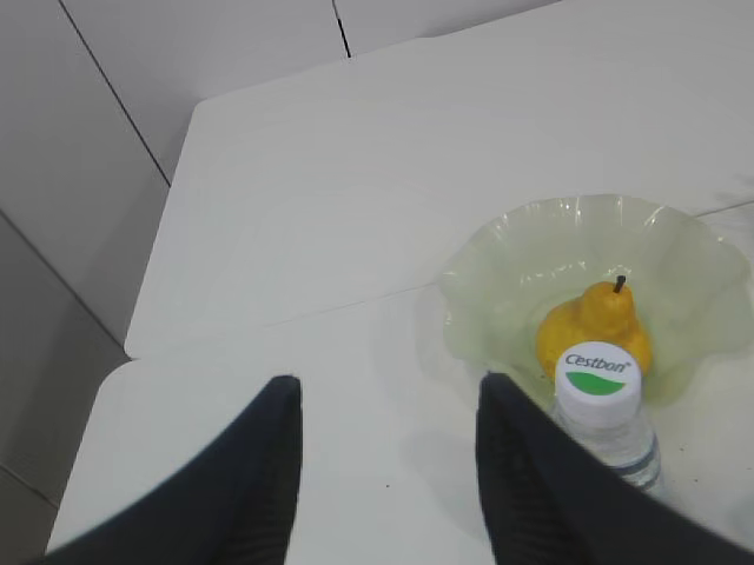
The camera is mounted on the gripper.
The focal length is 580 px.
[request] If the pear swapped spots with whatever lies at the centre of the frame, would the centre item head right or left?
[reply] right
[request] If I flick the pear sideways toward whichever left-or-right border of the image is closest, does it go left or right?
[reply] right
